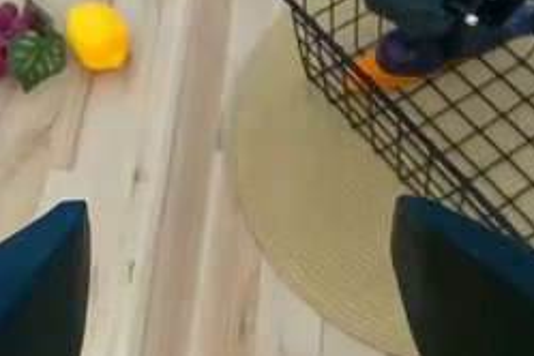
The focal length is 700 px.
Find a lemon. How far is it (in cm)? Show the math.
Pixel: (95, 26)
Edge pixels: (98, 3), (98, 69)
Apparent size = 69 − 3 = 66 px
Physical size ≈ 5.7 cm
Distance from the camera = focal length × physical size ÷ apparent size = 700 × 5.7 ÷ 66 = 60.5 cm
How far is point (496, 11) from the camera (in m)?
0.411
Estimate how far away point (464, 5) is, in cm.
38.6
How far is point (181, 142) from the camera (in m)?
0.569
